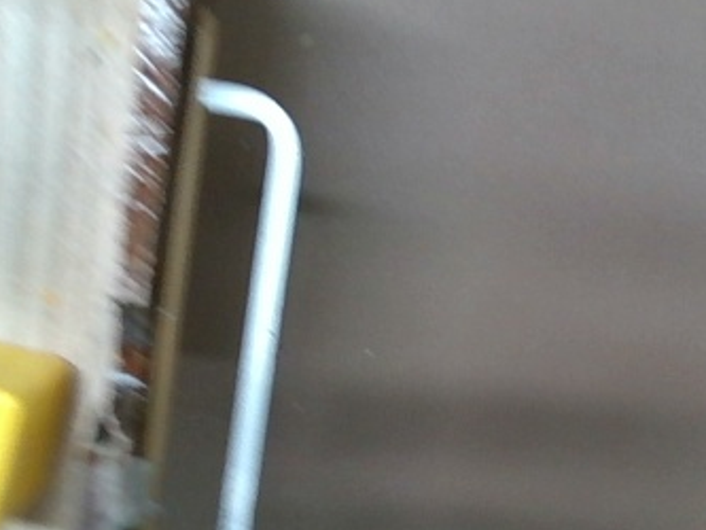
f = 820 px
Report the depth value at the spot at pixel (24, 346).
A: 0.639 m B: 0.283 m C: 0.425 m

B

What's the camera depth reading for the spot at pixel (45, 191)?
A: 2.725 m B: 0.595 m C: 1.274 m D: 0.278 m

D

Please report the distance between the lens and the spot at pixel (227, 344).
A: 1.175 m B: 0.235 m C: 0.687 m D: 0.402 m

D

What is the depth value of the spot at pixel (11, 257)?
A: 0.280 m B: 0.806 m C: 0.475 m D: 1.369 m

A

Depth estimate for the spot at pixel (634, 134), please.
A: 0.221 m B: 0.124 m C: 0.395 m

C

